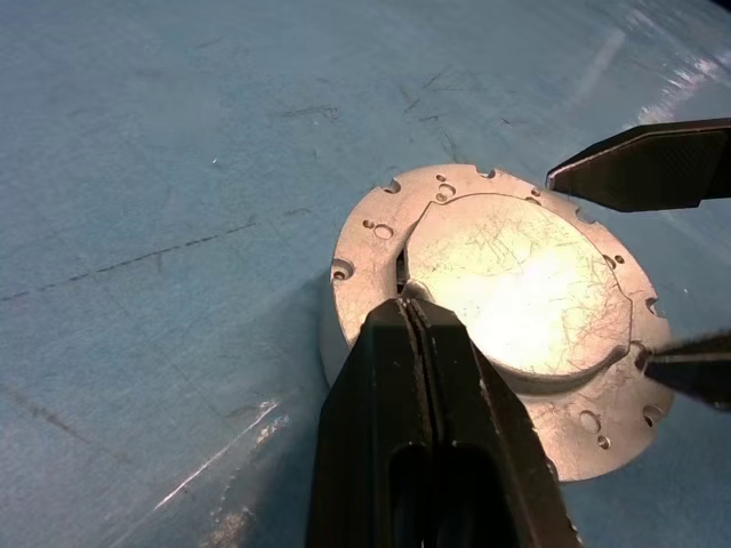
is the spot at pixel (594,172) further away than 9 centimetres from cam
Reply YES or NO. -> YES
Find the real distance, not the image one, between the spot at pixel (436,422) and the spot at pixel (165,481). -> Straight line: 7.8 centimetres.
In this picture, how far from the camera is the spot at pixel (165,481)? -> I'd estimate 10.7 centimetres.
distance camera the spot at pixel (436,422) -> The camera is 6.3 centimetres from the spot at pixel (436,422).
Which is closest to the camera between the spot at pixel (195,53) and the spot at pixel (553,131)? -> It's the spot at pixel (195,53).
